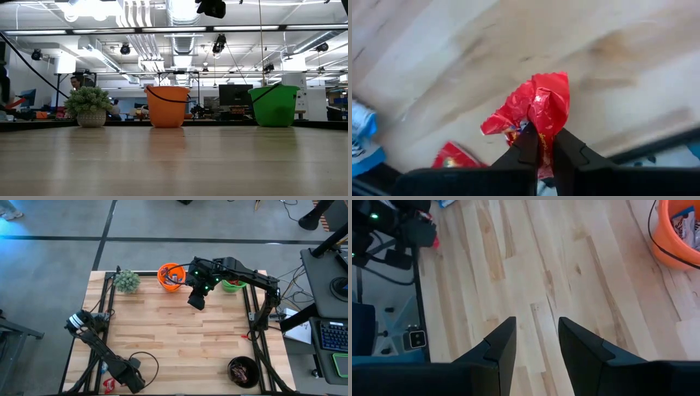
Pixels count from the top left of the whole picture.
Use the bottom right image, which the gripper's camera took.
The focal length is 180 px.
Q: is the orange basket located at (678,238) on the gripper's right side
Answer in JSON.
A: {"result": true}
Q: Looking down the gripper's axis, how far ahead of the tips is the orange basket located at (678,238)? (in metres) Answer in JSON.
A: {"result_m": 0.145}
